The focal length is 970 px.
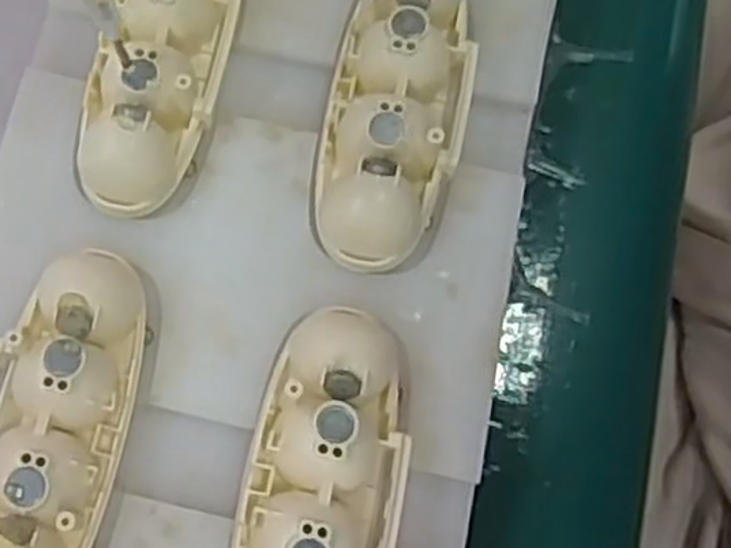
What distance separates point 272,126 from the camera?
7.38 inches

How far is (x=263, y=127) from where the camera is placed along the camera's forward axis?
18.7 centimetres

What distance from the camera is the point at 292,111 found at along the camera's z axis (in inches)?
7.49

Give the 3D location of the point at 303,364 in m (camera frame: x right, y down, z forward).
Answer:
(-0.012, 0.015, 0.168)

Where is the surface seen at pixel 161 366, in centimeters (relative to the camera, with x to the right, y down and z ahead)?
(-3.8, 1.7, 17.3)

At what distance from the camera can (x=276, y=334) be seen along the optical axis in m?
0.18

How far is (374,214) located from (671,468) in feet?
0.84

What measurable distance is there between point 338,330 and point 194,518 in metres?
0.04

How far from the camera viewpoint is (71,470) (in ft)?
0.50

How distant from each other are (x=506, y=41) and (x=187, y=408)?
0.10 m

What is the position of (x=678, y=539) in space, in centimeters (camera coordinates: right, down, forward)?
(11.0, 9.7, 39.0)

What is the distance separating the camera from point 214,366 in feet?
0.57

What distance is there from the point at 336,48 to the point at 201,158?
36 mm

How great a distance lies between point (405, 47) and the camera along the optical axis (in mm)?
180

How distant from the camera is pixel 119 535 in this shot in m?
0.16

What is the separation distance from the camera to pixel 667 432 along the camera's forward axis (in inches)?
15.81
